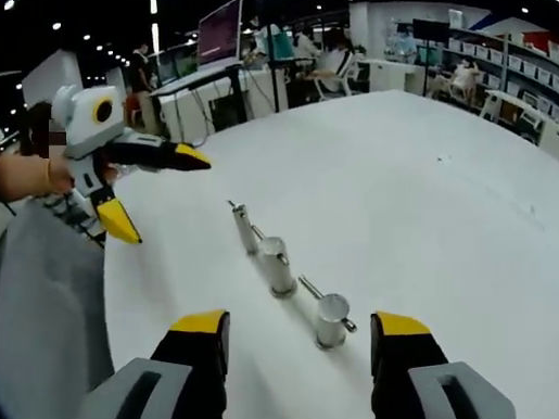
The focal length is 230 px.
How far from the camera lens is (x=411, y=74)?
282.8 centimetres

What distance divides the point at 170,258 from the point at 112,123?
17.7 centimetres

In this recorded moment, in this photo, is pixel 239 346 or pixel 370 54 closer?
pixel 239 346

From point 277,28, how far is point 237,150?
1.691m

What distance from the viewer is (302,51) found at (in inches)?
125.73

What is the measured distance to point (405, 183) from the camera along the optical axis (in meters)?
0.313

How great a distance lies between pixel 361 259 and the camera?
0.733 ft

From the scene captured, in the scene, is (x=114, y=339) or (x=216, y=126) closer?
(x=114, y=339)

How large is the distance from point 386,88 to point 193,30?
443.3 centimetres

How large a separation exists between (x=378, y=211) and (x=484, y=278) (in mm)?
163

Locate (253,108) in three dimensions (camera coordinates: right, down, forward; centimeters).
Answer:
(-25.7, -96.7, 203.9)

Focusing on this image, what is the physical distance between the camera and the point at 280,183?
0.354 m

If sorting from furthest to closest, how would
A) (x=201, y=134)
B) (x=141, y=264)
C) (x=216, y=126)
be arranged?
(x=216, y=126)
(x=201, y=134)
(x=141, y=264)

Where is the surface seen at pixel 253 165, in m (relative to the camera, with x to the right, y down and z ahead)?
(-0.048, -0.080, 0.414)

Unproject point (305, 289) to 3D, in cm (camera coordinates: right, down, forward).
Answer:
(2.4, 7.5, 20.7)

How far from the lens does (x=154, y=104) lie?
292.6 cm

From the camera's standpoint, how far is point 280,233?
0.269 meters

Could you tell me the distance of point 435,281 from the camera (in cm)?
18.4

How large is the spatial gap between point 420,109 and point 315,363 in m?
0.825

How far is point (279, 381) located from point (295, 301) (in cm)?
7.7

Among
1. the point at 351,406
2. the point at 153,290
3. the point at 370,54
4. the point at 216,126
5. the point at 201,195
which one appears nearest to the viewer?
the point at 351,406

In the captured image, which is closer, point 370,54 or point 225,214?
point 225,214

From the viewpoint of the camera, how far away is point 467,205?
0.257m
